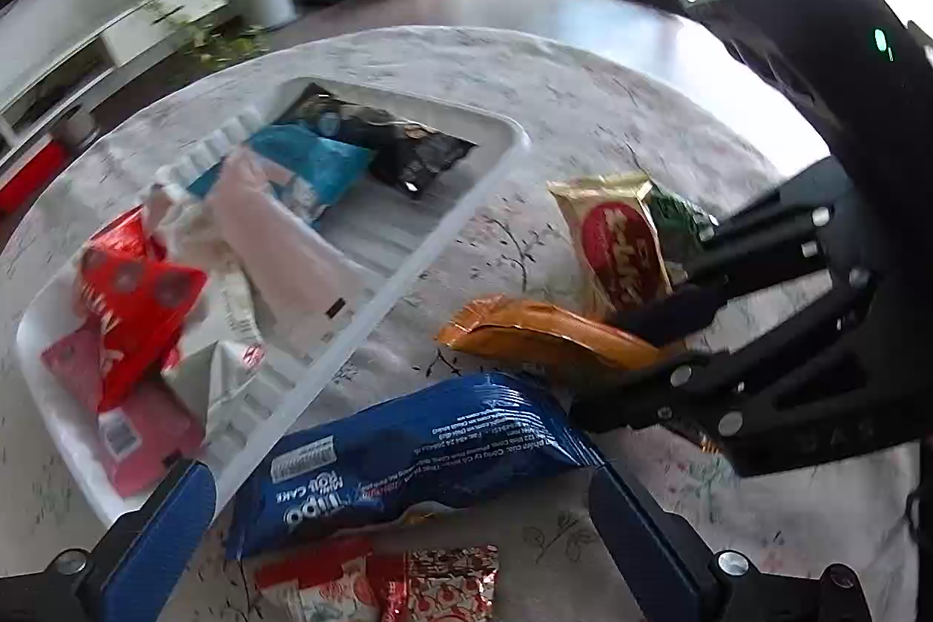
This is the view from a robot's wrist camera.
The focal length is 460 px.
[request] If the photo were flipped upside down, which of the blue roll-cake packet at column 458, row 440 or the orange packet at column 495, row 326 would end up nearer the bottom edge?
[reply] the orange packet
[request] Reading the photo row by row from the bottom, which of the orange packet at column 495, row 326 or the blue roll-cake packet at column 458, row 440 would you reach first?
[reply] the blue roll-cake packet
